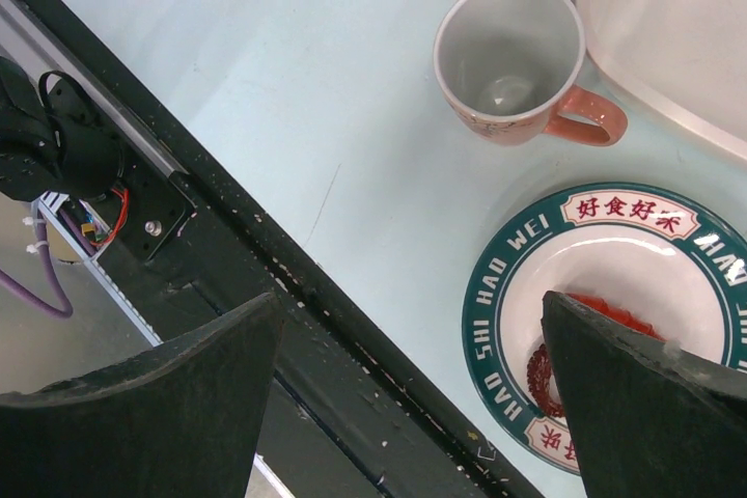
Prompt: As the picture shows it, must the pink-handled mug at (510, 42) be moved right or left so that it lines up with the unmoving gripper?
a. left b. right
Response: a. left

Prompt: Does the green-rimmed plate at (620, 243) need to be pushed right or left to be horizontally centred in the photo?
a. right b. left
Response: b. left

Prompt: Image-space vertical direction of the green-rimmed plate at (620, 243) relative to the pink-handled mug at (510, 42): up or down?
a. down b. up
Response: a. down

